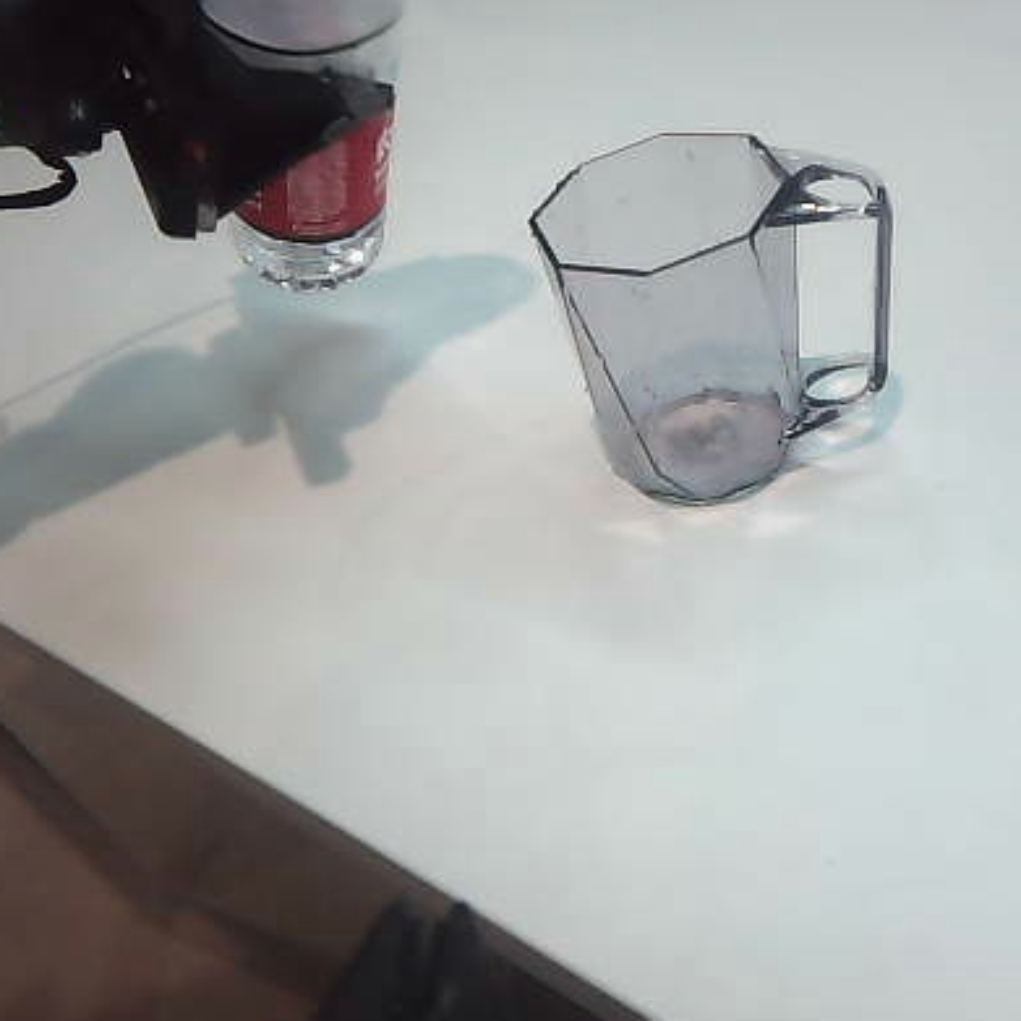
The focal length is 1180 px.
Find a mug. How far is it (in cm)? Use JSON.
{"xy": [664, 236], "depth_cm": 40.0}
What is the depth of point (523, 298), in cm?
53.3
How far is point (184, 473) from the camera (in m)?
0.504
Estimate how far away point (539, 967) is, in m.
0.313
